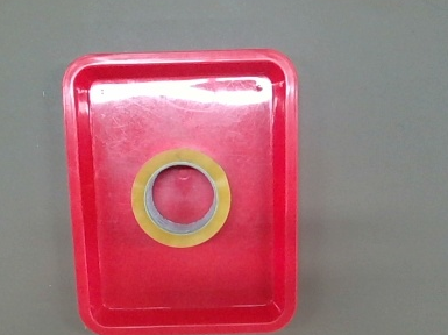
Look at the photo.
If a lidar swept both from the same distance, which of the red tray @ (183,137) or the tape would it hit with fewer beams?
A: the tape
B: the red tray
A: the tape
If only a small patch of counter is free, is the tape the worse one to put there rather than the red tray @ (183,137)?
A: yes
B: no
B: no
